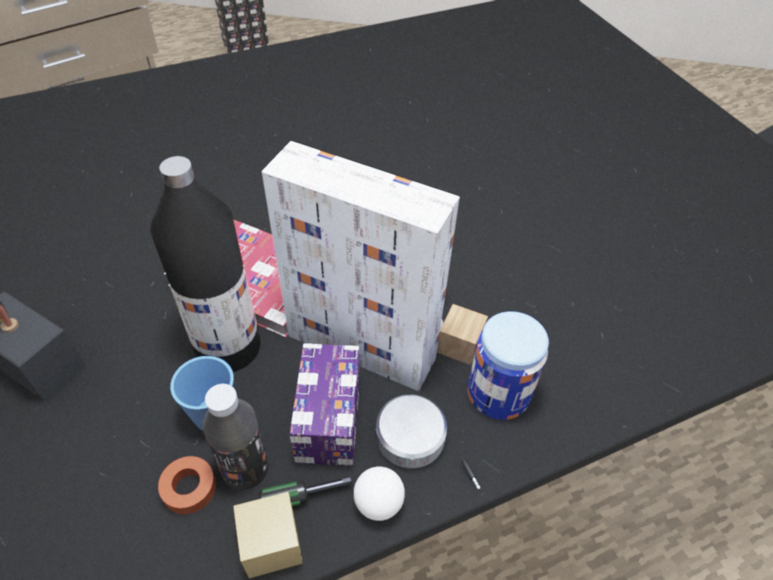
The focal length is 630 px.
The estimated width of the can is 83 mm.
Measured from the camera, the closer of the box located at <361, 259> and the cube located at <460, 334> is the box.
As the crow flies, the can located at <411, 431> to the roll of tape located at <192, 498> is 259 mm.
